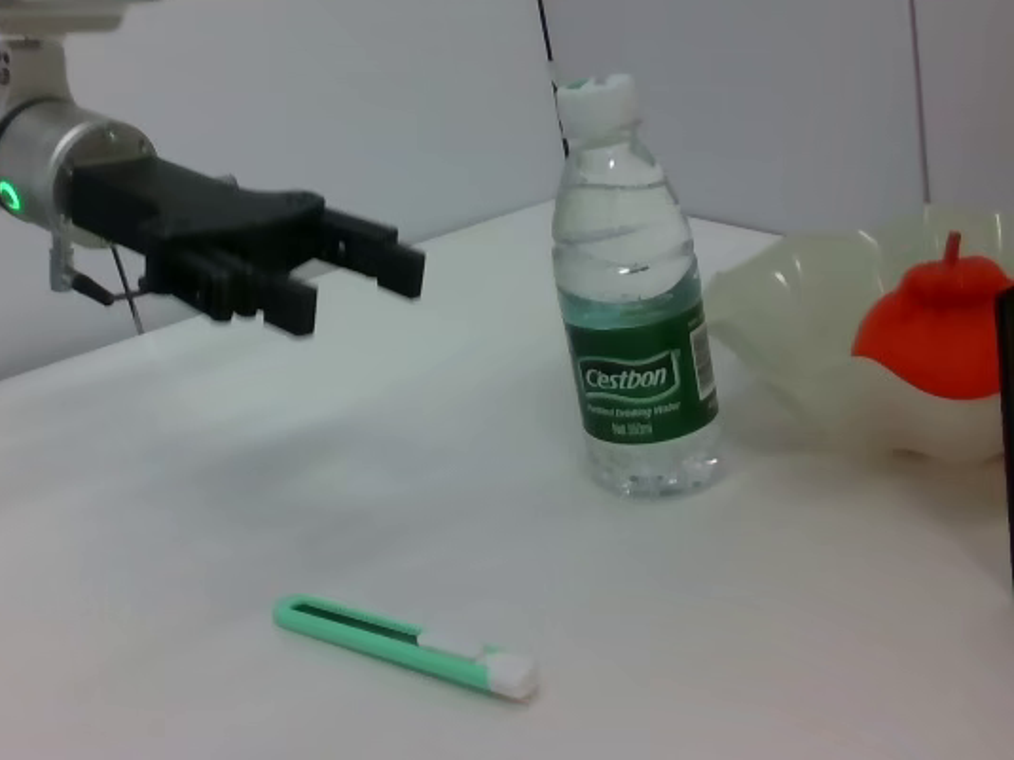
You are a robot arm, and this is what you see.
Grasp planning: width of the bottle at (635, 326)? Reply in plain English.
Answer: A gripper closing on the bottle at (635, 326) needs an opening of about 0.058 m.
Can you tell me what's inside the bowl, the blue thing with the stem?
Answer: It's red, not blue.
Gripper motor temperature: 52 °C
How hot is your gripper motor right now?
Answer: 52 °C.
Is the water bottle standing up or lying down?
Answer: Standing upright.
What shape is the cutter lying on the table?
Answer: Long and thin, with rounded ends.
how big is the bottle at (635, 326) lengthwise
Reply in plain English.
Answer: At its longest, the bottle at (635, 326) measures roughly 0.177 m.
